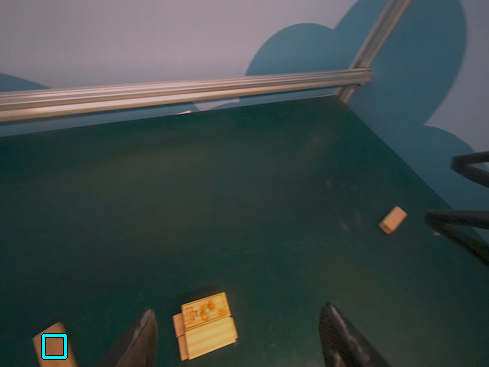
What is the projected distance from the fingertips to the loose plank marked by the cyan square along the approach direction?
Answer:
Roughly 9.7 centimetres ahead of the tips.
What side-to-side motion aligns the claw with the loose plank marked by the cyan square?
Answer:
Should be 20.9 centimetres left.
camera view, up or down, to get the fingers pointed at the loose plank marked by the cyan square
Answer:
Down.
